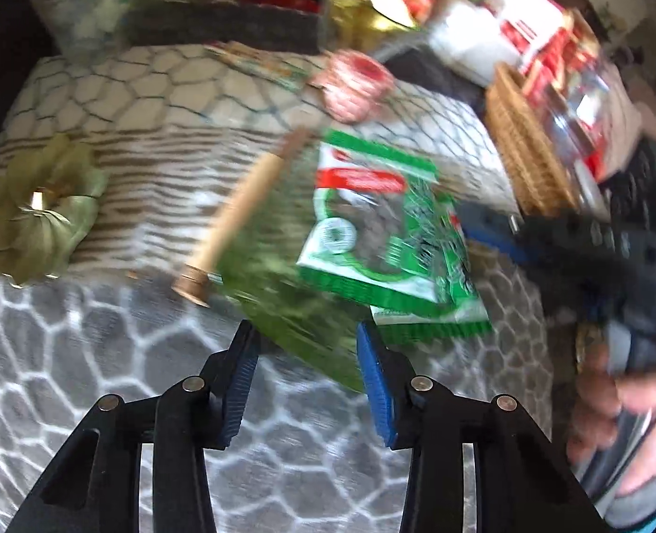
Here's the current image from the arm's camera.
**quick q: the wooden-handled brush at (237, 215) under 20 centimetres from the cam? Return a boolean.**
true

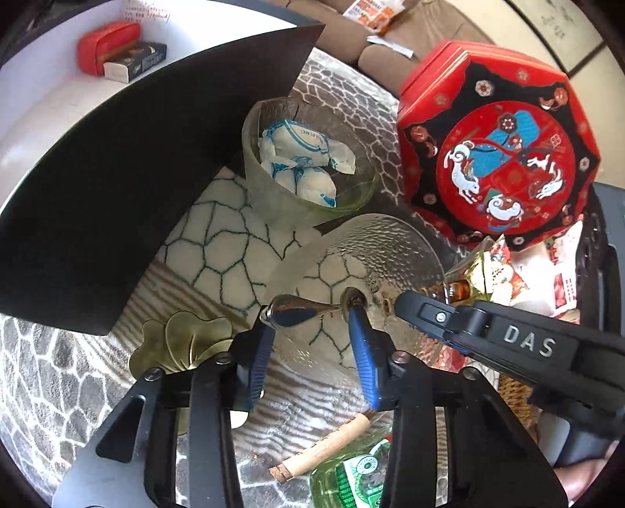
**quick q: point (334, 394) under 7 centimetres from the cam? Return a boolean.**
false

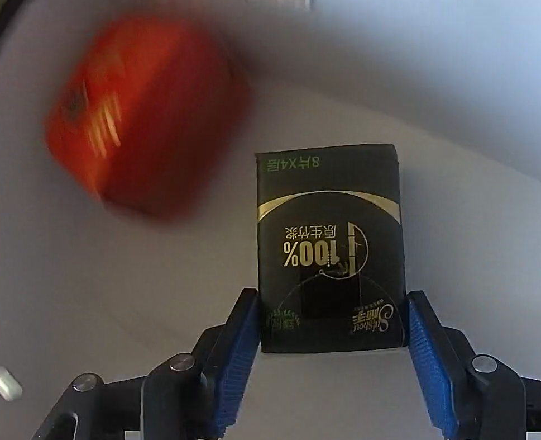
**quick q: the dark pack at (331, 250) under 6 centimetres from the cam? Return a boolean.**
false

